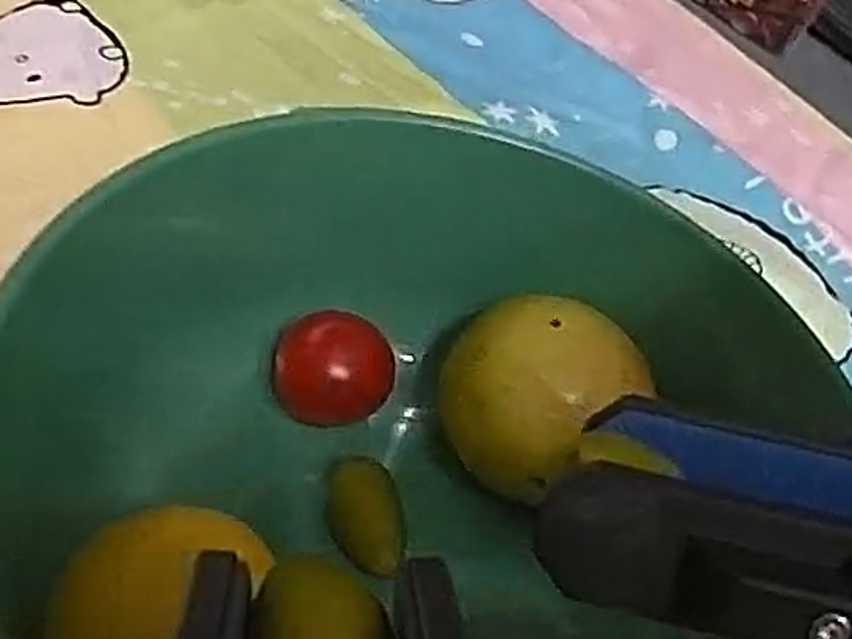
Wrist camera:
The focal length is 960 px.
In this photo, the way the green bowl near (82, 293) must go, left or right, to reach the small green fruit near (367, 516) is right.
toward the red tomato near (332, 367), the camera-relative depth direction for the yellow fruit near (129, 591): farther
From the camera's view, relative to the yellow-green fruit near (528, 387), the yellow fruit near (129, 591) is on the left.
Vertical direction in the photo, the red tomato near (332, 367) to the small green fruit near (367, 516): down.
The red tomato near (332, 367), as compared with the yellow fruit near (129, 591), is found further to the right in the image.
